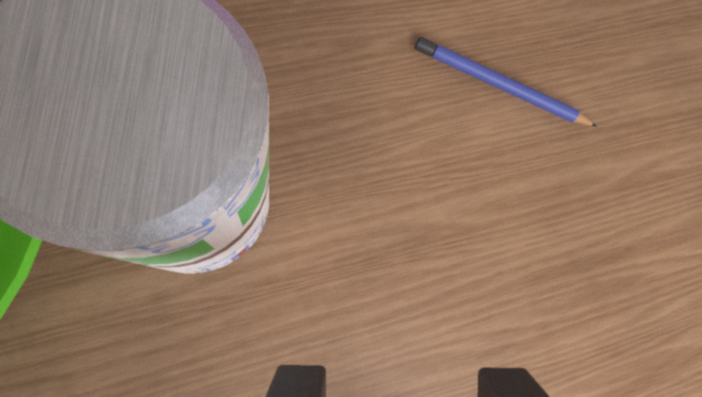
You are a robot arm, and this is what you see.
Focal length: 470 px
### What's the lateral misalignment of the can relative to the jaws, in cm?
left: 6 cm

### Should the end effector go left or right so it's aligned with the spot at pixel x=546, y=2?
right

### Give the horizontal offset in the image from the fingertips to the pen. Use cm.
right: 7 cm

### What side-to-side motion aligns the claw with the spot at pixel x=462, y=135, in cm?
right: 4 cm

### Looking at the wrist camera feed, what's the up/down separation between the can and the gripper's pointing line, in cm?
up: 6 cm

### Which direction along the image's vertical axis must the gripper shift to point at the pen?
up

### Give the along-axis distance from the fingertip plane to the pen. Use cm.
13 cm

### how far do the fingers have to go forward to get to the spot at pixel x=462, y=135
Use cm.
13 cm

